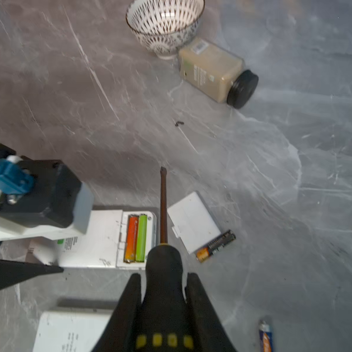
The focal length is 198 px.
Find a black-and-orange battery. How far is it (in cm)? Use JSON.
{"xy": [216, 244], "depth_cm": 19.3}
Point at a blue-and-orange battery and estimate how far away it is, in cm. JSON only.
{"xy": [266, 336], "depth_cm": 16.1}
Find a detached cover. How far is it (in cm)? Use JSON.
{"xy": [193, 222], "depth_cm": 21.0}
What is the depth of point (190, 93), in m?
0.290
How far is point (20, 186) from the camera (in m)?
0.098
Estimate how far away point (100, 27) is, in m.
0.396
